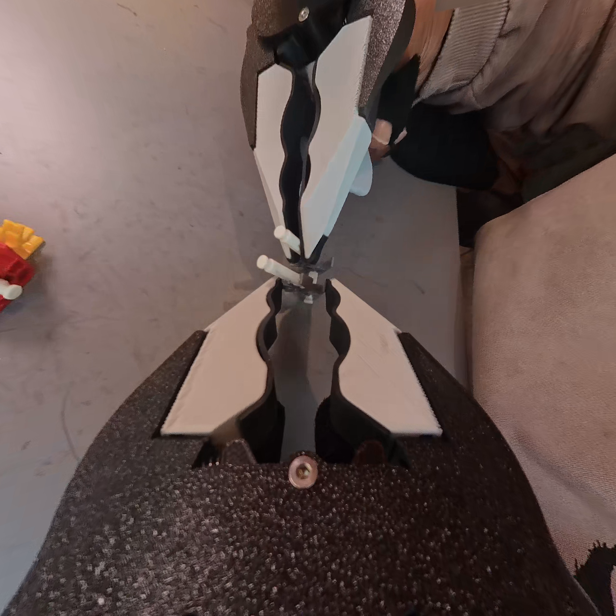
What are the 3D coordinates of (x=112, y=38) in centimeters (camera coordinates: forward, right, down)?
(16.6, -12.6, -17.3)

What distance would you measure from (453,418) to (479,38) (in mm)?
271

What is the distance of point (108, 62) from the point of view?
16.1 centimetres

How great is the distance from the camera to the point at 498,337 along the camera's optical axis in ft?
0.626

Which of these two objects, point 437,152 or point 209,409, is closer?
point 209,409

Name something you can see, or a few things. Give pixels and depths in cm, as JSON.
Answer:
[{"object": "grey table", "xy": [133, 133], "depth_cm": 15.4}]

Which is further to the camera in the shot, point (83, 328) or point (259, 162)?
point (259, 162)

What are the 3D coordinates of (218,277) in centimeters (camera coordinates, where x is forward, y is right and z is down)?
(15.1, -5.2, -1.8)

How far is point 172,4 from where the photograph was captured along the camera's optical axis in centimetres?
19.5

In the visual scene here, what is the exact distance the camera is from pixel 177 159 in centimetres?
16.1

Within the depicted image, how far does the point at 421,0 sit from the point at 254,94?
0.112 metres

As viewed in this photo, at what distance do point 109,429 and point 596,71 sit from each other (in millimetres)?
408

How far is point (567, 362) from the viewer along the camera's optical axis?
159 mm

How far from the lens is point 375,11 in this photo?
10.6 cm

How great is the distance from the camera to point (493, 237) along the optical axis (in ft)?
0.777

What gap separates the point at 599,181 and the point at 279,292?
0.247 meters

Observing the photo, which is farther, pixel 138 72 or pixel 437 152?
pixel 437 152

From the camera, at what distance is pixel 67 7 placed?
0.159 m
